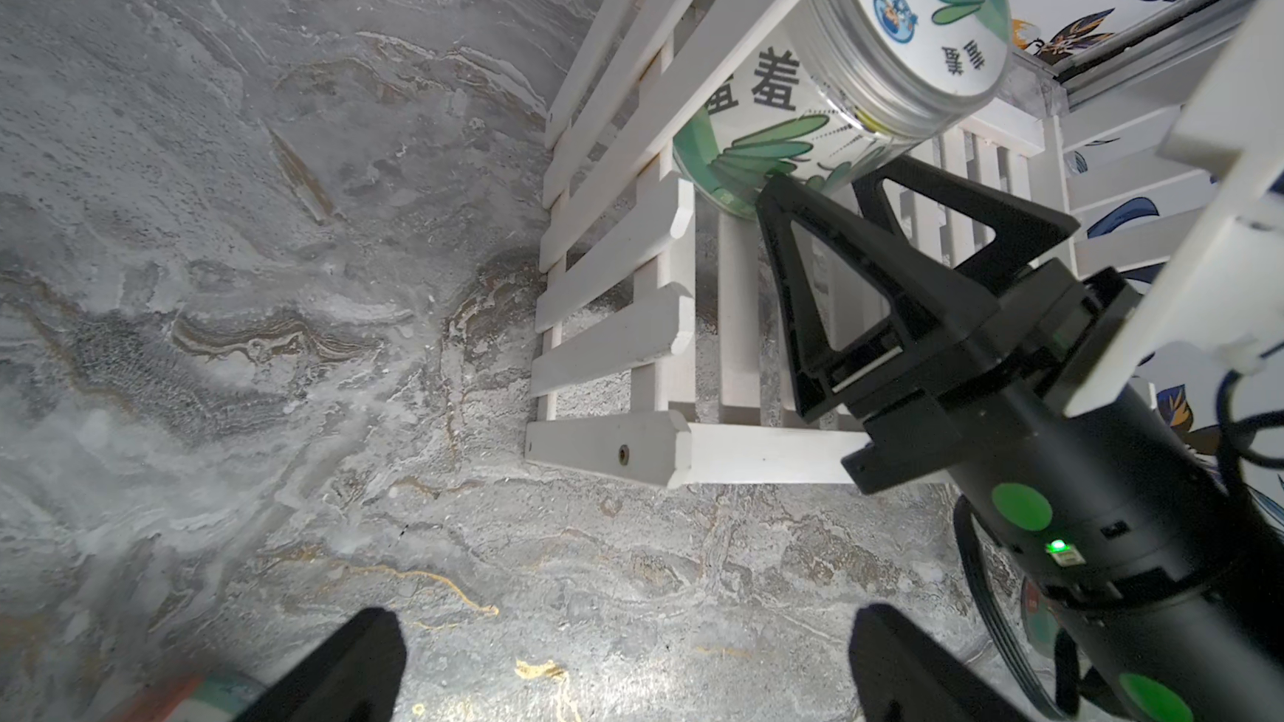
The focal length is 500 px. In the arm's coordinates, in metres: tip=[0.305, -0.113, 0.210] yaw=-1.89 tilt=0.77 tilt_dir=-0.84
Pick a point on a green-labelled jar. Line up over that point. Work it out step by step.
Green-labelled jar: pixel (887, 56)
Where the gripper would land: (472, 520)
Gap right in the picture ≈ 0.081 m
Gap up in the picture ≈ 0.140 m
Picture right, in the arm's axes = (cos(yaw), sin(yaw)) = (cos(-1.89), sin(-1.89)) = (-0.314, -0.949)
Picture up, in the arm's axes = (-sin(yaw), cos(yaw)) = (0.949, -0.314)
Move = gap right · picture right + gap up · picture up = 0.081 · (-0.314, -0.949) + 0.140 · (0.949, -0.314) = (0.107, -0.121) m
Target = tip + move = (0.305, -0.113) + (0.107, -0.121) = (0.412, -0.234) m
Distance to move = √(0.107² + (-0.121)²) = 0.162 m
Lined up before the move (within 0.02 m)? 0.162 ≥ 0.02, so no
